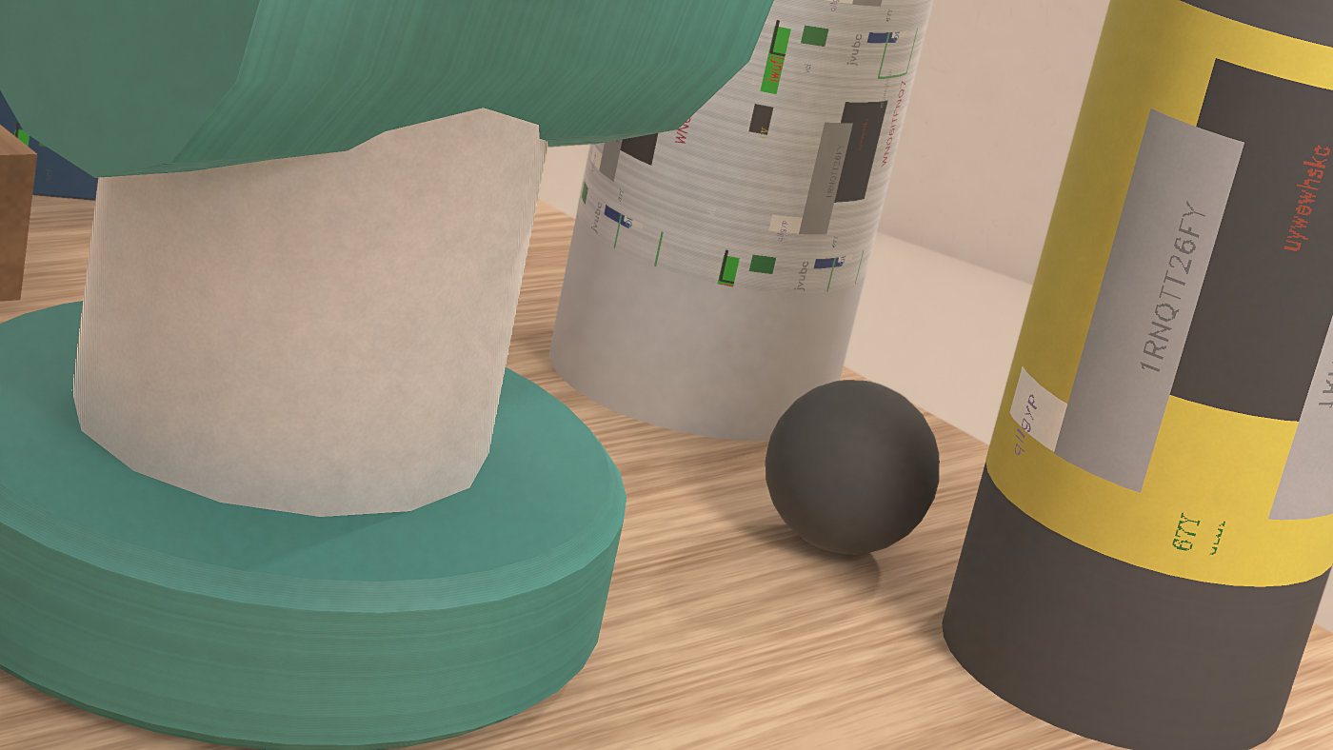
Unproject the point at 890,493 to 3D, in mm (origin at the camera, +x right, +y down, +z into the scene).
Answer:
(50, 26, 558)

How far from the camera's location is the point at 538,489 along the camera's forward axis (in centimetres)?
49.3

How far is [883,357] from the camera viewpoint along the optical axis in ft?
10.694

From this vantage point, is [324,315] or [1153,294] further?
[1153,294]

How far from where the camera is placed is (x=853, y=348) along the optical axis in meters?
3.267

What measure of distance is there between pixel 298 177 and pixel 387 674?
8.9cm

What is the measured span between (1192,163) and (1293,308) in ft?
0.112

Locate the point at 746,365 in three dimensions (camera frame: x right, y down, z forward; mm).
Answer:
(20, -2, 622)

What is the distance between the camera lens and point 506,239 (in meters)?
0.466

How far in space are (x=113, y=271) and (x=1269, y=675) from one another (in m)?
0.247

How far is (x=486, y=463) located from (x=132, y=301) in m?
0.080

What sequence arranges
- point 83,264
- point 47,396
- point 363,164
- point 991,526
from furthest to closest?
1. point 83,264
2. point 991,526
3. point 47,396
4. point 363,164

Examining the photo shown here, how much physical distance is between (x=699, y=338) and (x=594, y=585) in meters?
0.144

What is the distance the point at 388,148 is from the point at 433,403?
53 mm

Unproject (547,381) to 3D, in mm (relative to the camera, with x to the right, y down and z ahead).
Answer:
(-30, 2, 640)

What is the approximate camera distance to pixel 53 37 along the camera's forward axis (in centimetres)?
43.4

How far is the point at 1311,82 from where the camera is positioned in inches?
18.38

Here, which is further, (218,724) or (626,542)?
(626,542)

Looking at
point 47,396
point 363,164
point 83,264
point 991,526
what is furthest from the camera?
point 83,264

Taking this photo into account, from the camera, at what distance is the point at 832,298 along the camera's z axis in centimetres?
62.7

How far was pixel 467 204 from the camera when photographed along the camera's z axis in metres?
0.451

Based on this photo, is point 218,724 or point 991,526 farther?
point 991,526

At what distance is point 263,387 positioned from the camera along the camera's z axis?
45.2 centimetres
